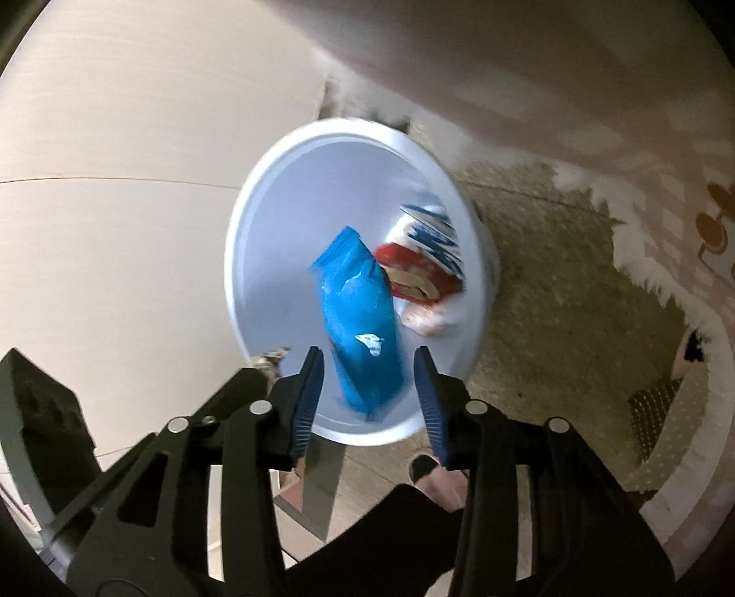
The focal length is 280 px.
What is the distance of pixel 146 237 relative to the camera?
0.841 feet

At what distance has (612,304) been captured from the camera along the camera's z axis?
0.269 meters

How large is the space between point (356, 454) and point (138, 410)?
17.64 inches

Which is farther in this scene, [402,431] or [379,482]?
[379,482]

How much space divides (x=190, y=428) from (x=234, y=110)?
381 mm

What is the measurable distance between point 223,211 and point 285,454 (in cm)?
35.8

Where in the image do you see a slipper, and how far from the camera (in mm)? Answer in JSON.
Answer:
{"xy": [434, 478], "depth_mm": 391}

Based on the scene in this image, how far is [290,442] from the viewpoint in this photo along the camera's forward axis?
0.068 meters

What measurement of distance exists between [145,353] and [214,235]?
19.0cm

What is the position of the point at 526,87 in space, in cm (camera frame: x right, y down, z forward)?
(23.1, -29.1, 29.1)

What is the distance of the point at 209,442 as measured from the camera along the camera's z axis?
6.5 cm

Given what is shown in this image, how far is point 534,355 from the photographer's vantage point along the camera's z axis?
1.102 ft

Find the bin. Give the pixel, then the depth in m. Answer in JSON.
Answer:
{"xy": [276, 221], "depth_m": 0.264}

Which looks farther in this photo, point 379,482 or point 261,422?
point 379,482

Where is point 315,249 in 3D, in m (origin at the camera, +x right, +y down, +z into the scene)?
(-0.063, -0.043, 0.331)

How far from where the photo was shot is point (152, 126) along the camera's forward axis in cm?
21.4

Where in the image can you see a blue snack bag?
(361, 322)

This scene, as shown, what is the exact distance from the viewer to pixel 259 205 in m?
0.237

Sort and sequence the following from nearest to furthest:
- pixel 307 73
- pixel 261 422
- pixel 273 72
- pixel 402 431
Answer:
1. pixel 261 422
2. pixel 402 431
3. pixel 273 72
4. pixel 307 73

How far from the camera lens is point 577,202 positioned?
0.291 m
